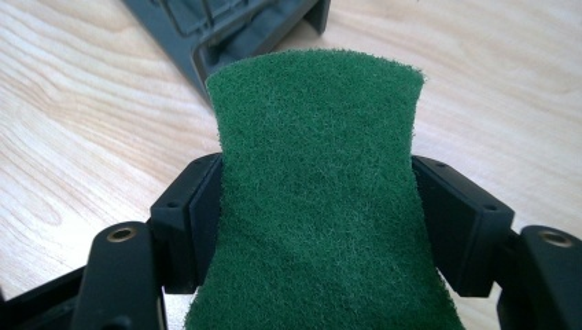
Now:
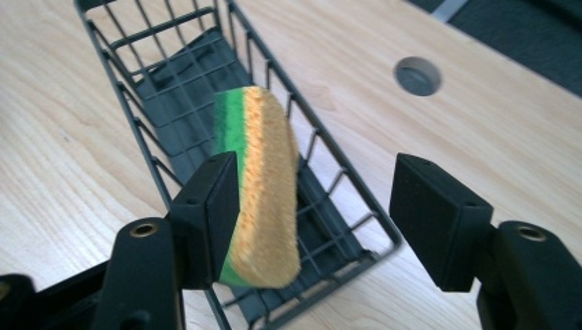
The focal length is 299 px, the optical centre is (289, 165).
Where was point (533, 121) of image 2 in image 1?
out of view
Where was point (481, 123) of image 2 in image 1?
out of view
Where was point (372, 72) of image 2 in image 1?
out of view
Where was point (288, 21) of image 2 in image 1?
out of view
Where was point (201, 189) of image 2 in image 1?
on the gripper
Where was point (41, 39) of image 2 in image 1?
out of view
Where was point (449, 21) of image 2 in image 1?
out of view
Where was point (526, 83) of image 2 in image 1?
out of view
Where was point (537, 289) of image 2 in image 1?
on the gripper
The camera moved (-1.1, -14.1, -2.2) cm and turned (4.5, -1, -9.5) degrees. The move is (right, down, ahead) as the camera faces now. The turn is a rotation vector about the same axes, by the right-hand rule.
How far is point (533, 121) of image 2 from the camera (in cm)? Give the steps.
In image 1: out of view, so can't triangulate
Estimated depth ≈ 28.6 cm
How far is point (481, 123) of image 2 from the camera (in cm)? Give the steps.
In image 1: out of view, so can't triangulate
Estimated depth ≈ 28.4 cm
